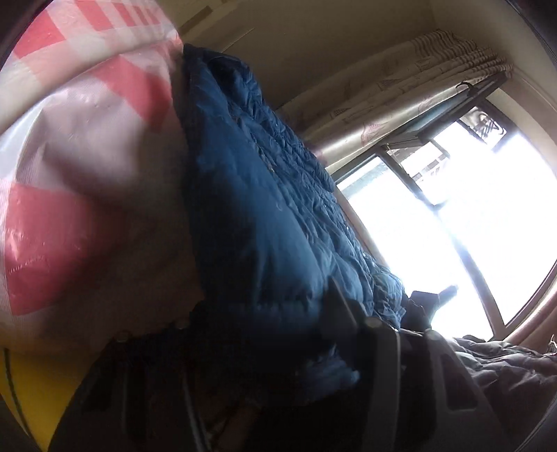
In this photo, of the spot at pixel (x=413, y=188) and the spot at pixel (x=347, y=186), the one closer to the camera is the spot at pixel (x=413, y=188).
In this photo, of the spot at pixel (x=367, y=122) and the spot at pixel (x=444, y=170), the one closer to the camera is the spot at pixel (x=367, y=122).
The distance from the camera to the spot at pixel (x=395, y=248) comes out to 1070 millimeters.
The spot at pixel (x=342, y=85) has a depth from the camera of 1056 millimeters.
